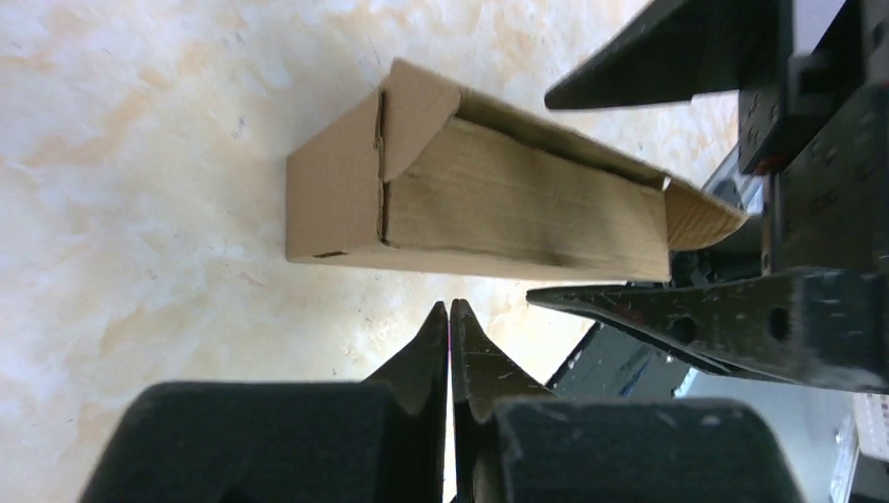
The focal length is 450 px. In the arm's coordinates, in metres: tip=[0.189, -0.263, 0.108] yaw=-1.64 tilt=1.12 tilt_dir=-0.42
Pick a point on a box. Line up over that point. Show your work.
Box: at (442, 183)
Going straight down, the gripper lands at: (337, 311)
Gap right in the picture ≈ -0.002 m
Gap up in the picture ≈ 0.043 m
Picture right, in the arm's axes = (cos(yaw), sin(yaw)) = (cos(-1.64), sin(-1.64)) = (-0.069, -0.998)
Picture up, in the arm's axes = (-sin(yaw), cos(yaw)) = (0.998, -0.069)
Move = gap right × picture right + gap up × picture up = -0.002 × (-0.069, -0.998) + 0.043 × (0.998, -0.069) = (0.043, -0.001) m
New position = tip + move = (0.189, -0.263) + (0.043, -0.001) = (0.232, -0.264) m
Distance to move = √(0.043² + (-0.001)²) = 0.043 m
Lined up already (within 0.02 m)? 0.043 ≥ 0.02, so no
